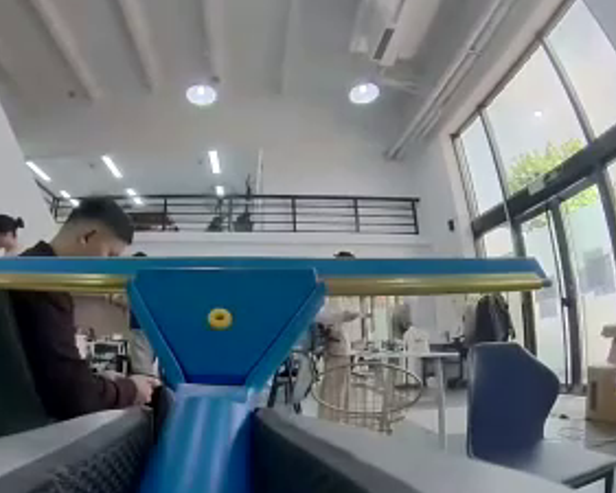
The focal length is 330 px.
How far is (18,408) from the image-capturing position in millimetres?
498

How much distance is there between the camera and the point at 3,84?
15.135 ft

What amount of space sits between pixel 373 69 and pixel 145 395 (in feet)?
22.31

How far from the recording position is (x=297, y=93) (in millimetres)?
6688

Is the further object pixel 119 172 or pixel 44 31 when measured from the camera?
pixel 119 172

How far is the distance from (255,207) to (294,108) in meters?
2.30

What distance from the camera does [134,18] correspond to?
438.0 centimetres

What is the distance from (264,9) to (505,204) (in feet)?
16.19

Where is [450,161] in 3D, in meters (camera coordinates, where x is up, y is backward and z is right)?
(1.569, -6.339, 2.727)

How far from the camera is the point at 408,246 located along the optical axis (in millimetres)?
6828

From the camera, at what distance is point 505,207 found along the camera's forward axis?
5.26m

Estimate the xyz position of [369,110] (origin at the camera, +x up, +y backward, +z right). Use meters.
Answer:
(2.928, -7.230, 1.431)

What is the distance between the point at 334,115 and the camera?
706.4 centimetres

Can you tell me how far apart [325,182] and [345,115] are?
5.317 ft

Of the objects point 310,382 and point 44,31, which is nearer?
point 310,382

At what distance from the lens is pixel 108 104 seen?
5732mm

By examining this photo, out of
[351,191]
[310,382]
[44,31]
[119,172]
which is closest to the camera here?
[310,382]

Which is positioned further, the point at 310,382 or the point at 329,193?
the point at 329,193

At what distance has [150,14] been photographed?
455.3cm

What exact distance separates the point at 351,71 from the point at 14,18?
628.6 centimetres

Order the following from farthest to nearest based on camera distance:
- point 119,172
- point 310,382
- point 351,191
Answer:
point 351,191
point 119,172
point 310,382

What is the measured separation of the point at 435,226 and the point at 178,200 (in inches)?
198.46

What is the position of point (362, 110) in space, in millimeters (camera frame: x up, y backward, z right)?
(2923, -7204, 1284)
